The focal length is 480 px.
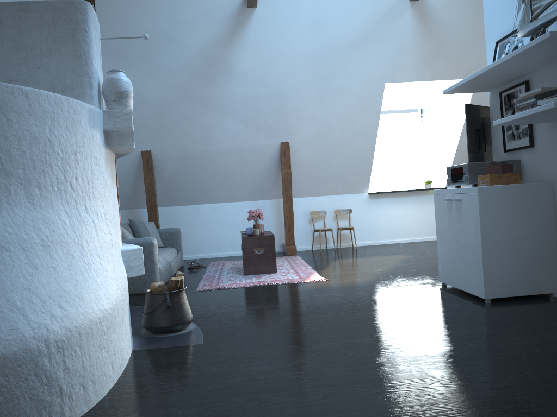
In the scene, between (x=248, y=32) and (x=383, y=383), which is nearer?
(x=383, y=383)

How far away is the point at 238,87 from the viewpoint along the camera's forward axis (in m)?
7.09

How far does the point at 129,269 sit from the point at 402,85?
18.3ft

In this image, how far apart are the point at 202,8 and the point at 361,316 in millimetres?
4628

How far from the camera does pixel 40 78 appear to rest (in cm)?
308

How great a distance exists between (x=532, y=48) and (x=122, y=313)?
3166 mm

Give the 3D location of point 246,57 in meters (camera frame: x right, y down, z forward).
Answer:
(-0.46, -2.13, 6.81)

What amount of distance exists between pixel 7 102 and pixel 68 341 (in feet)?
3.92

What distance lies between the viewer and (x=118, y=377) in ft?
8.74

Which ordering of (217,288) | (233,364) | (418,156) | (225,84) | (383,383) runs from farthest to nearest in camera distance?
(418,156) → (225,84) → (217,288) → (233,364) → (383,383)

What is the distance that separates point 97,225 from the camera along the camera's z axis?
9.40 ft

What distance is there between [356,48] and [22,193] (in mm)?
5548

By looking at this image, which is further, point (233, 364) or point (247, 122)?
point (247, 122)

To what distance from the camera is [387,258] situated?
22.3ft

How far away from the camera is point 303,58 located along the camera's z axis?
6907mm

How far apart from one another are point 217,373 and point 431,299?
7.10 ft

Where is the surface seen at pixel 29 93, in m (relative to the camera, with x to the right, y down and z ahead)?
(-1.28, -0.59, 2.47)

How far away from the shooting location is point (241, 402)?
2.24 m

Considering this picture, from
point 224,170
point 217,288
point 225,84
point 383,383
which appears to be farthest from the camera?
point 224,170

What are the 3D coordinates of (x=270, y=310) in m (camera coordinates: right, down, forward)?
(-0.07, 0.86, 4.06)

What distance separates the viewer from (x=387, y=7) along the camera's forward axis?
6.55 metres

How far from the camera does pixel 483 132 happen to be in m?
4.70

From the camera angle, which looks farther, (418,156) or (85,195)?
(418,156)
